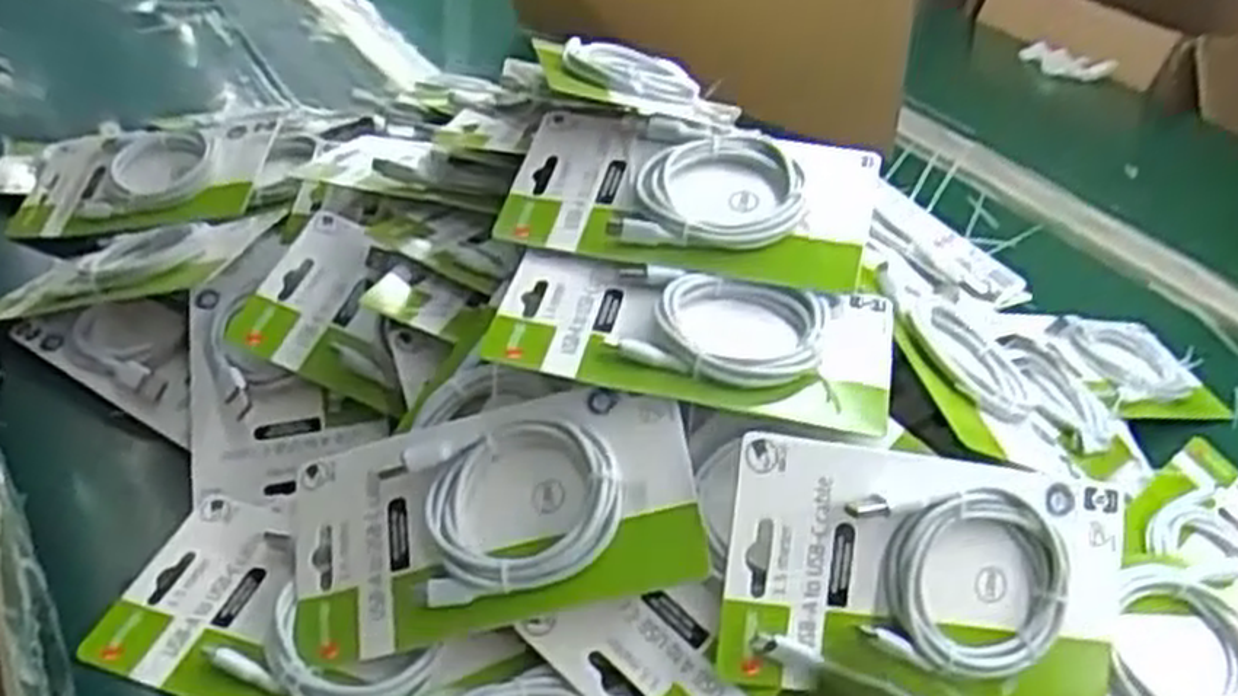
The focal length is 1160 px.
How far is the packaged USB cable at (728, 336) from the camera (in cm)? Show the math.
Endpoints: (501, 297), (891, 372)
Real size ≈ 18.1 cm
Size in the image = sqrt((891 - 501)^2 + (372 - 297)^2) = 397 px
Distance from the camera = focal length * real size / size in the image = 1160 * 18.1 / 397 = 52.9 cm
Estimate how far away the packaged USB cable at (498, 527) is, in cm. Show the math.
Endpoints: (293, 567), (693, 470)
Real size ≈ 17.6 cm
Size in the image = sqrt((693 - 293)^2 + (567 - 470)^2) = 412 px
Distance from the camera = focal length * real size / size in the image = 1160 * 17.6 / 412 = 49.6 cm
